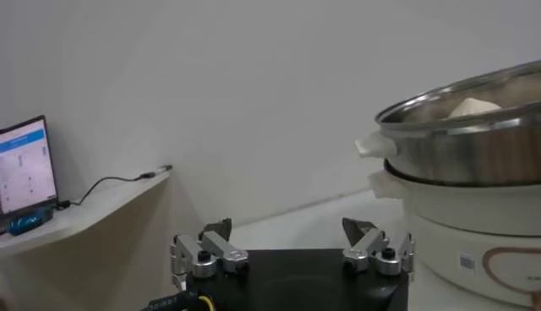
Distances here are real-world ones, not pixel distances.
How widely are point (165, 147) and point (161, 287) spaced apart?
43.9 centimetres

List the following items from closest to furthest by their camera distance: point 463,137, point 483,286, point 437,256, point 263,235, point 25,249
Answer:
point 463,137 → point 483,286 → point 437,256 → point 25,249 → point 263,235

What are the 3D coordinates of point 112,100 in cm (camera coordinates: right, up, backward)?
(-42.6, 15.1, -72.8)

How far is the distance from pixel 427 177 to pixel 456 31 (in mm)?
505

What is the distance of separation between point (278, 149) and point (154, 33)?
42.2 cm

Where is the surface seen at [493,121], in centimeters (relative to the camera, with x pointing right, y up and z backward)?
(19.2, 3.2, -24.0)

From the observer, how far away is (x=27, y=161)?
736 mm

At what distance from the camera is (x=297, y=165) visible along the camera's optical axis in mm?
723

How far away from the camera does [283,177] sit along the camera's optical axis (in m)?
0.73

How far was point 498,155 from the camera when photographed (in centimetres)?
24.5

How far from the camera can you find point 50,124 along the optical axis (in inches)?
29.86

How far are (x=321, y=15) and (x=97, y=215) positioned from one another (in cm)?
62.0

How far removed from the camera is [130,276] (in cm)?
84.2

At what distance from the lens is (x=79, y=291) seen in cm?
87.1

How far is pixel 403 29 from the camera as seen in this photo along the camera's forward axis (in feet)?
2.08

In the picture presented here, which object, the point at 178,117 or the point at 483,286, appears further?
the point at 178,117

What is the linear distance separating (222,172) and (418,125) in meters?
0.54

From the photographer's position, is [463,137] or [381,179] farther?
[381,179]

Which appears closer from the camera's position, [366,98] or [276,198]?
[366,98]

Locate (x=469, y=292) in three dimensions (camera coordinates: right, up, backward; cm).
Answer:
(23.4, -16.0, -32.7)

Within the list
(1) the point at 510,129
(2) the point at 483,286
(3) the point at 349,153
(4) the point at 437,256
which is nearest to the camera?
(1) the point at 510,129

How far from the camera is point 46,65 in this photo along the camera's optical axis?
72.5 centimetres

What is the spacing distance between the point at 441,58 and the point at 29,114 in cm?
107.8
